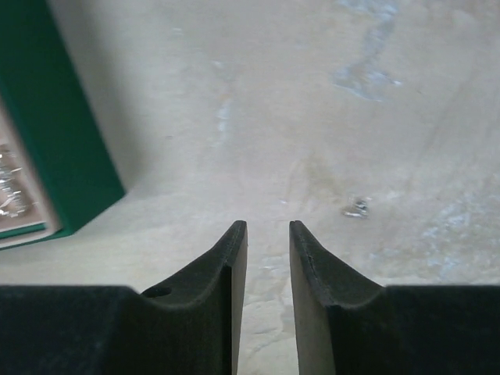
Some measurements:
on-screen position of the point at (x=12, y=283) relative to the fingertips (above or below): Below
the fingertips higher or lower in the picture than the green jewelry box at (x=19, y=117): Lower
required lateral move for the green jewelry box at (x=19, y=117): Left
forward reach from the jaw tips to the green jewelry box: 39mm
